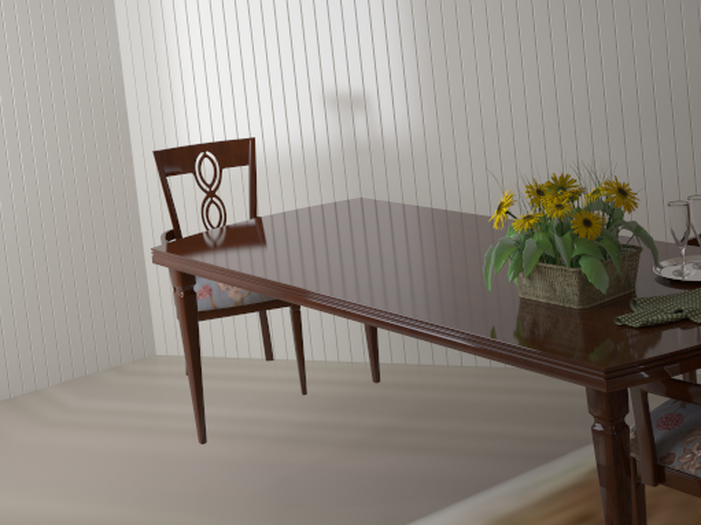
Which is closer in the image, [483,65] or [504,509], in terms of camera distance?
[504,509]

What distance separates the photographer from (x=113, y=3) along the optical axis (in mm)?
4618

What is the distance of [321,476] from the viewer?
3686mm

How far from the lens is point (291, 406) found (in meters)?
4.26

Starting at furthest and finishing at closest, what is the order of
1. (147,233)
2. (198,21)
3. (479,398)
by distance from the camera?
(147,233) > (198,21) > (479,398)

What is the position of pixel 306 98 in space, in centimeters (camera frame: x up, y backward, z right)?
(60, -445, -16)

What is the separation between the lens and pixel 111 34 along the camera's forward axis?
4.63 metres

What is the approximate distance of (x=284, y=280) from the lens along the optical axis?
9.32 feet

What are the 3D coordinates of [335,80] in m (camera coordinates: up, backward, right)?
(0.66, -4.40, -0.05)

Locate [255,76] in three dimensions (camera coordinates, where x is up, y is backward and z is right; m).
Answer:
(0.69, -4.50, -0.35)

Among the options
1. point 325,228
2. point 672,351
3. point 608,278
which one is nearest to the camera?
point 672,351

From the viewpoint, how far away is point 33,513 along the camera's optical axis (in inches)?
141

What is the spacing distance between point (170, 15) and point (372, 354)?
1.63 meters

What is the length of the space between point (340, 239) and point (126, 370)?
1.87 metres

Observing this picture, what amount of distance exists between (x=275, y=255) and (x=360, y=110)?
143cm

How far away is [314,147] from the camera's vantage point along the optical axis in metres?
4.49

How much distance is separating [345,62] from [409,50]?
0.25 meters

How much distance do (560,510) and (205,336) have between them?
1900mm

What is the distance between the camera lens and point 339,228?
10.9ft

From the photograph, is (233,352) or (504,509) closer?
(504,509)

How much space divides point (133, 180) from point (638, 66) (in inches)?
78.1

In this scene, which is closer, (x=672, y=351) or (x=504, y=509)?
(x=672, y=351)

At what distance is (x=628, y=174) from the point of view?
414 cm
